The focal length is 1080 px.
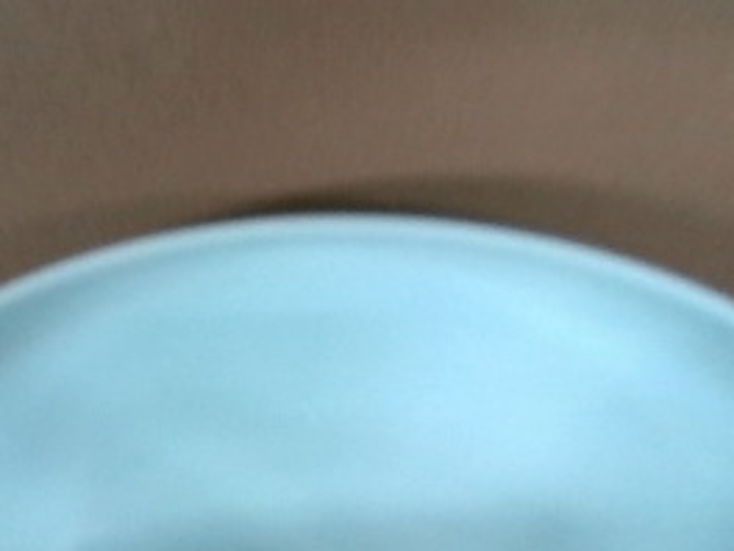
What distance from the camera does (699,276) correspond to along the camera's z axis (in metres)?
0.139

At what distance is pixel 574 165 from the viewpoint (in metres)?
0.134

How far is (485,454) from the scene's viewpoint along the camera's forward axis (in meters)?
0.146

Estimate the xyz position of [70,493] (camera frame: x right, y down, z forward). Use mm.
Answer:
(-43, 31, 149)

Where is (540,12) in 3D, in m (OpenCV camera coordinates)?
(0.019, -0.029, 0.127)

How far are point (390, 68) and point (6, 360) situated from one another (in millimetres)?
61

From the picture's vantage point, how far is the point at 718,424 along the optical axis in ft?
0.464

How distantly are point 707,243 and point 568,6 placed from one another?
0.110ft

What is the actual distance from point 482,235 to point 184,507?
0.061m

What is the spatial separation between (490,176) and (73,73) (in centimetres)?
5.2

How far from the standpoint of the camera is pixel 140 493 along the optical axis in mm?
149

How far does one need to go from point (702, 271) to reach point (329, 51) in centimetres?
5.3

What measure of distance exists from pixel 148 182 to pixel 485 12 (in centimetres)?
4.4

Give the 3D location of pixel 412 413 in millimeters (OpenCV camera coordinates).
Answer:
(6, 18, 144)

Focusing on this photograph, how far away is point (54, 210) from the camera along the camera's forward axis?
0.446 feet

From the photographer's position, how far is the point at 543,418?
143mm

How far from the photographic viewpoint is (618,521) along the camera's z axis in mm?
149

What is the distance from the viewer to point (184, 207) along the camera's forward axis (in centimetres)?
13.6
